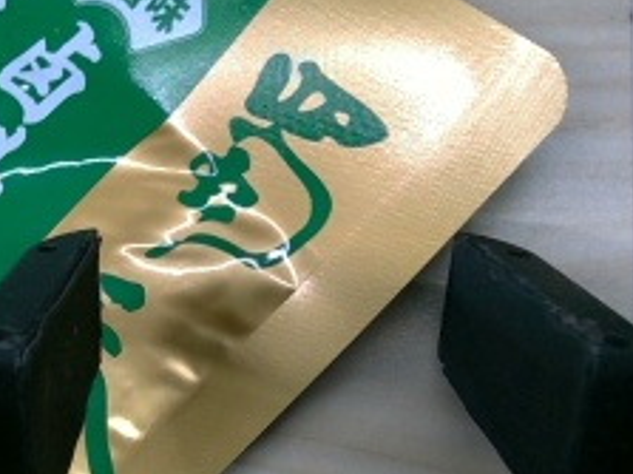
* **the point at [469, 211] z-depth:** 11.5 cm
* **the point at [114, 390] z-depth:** 11.4 cm
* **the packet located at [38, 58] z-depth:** 13.0 cm
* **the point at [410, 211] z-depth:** 11.6 cm
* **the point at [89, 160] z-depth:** 12.3 cm
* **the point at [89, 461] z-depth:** 11.1 cm
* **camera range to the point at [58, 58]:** 13.0 cm
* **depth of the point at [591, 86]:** 12.3 cm
